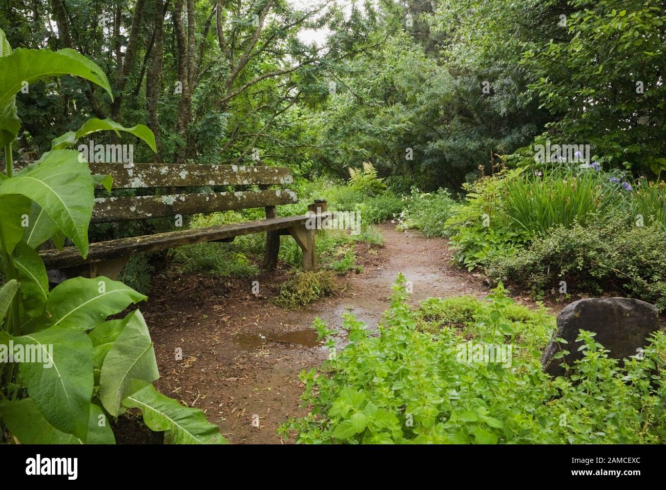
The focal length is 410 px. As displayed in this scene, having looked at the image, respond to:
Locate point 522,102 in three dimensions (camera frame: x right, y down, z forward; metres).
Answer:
(4.45, -3.33, 9.54)

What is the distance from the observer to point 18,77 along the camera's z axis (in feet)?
4.75

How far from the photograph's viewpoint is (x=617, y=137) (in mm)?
7457

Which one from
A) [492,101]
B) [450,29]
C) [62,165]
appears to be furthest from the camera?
[450,29]

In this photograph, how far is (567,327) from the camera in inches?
103

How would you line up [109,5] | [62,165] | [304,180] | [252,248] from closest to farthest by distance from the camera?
[62,165] < [109,5] < [252,248] < [304,180]

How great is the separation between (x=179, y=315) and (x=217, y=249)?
1490mm

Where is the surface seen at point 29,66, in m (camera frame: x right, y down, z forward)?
(-1.07, -0.63, 1.43)

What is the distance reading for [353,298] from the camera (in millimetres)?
4828

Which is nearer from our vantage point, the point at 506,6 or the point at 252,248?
the point at 252,248

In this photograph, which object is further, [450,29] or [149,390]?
[450,29]

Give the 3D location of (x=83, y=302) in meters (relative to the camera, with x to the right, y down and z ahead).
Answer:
(-1.07, 0.25, 1.74)

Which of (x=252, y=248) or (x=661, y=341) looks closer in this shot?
(x=661, y=341)

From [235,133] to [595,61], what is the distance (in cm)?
705

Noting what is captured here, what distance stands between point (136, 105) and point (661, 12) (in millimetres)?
8740

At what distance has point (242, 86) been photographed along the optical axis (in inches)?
251

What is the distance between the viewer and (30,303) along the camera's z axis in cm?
174

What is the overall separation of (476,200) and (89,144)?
5.44m

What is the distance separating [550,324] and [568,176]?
12.3 feet

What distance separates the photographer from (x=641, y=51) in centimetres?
684

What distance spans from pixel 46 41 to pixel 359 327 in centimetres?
473

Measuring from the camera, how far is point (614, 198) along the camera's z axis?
5492 millimetres

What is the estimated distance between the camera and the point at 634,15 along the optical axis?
21.0 feet
